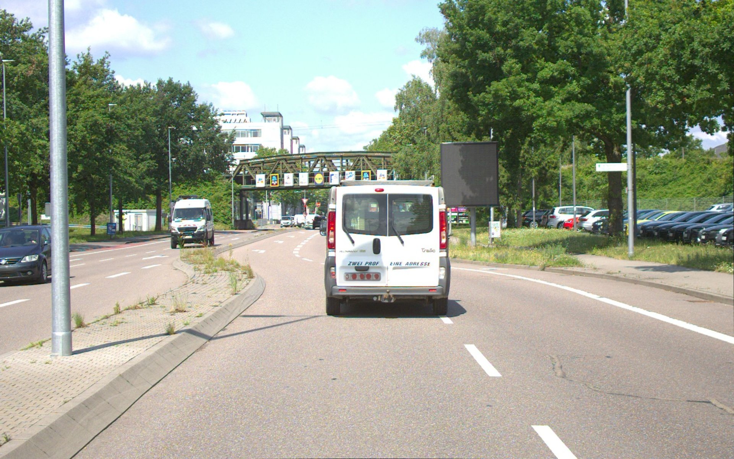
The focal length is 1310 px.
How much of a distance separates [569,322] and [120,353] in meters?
8.34

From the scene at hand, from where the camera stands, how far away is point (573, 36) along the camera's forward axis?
47.9 meters

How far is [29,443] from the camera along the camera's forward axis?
7.84 meters

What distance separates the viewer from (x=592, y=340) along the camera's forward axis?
16.3m

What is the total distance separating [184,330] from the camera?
14620 mm

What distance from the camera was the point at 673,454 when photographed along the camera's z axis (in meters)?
8.56

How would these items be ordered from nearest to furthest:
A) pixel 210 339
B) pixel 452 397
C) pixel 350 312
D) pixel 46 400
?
pixel 46 400 → pixel 452 397 → pixel 210 339 → pixel 350 312

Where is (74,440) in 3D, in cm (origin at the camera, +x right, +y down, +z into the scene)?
(-183, 135, 827)

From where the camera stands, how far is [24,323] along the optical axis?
20.2m

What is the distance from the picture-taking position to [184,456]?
8388 millimetres

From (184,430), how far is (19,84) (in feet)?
238

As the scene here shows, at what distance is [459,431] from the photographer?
30.7ft

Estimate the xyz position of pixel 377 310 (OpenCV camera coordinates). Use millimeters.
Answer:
(201, 1377, 21226)

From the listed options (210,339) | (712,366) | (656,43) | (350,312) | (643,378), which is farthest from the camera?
(656,43)

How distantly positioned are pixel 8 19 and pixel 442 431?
69.1m

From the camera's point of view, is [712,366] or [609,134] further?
[609,134]

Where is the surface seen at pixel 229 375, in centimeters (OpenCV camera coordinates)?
(-128, 142, 1243)

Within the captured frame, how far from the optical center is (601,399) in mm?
11082

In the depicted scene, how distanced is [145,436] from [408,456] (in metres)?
1.91

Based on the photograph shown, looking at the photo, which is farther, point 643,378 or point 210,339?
point 210,339

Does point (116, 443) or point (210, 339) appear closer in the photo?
point (116, 443)

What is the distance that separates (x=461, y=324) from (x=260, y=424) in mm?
9208

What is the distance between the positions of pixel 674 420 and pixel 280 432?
3.06m
